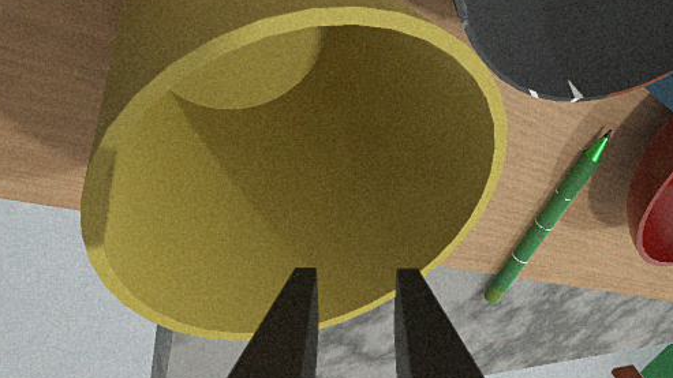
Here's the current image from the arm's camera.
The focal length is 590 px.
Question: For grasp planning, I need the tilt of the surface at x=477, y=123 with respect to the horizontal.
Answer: about 80 degrees

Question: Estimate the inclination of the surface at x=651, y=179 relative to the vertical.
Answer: about 18 degrees

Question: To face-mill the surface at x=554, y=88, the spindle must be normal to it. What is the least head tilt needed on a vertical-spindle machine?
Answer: about 77 degrees

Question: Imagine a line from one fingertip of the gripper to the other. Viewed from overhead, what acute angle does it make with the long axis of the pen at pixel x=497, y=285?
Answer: about 70 degrees

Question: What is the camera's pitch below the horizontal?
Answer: about 44 degrees

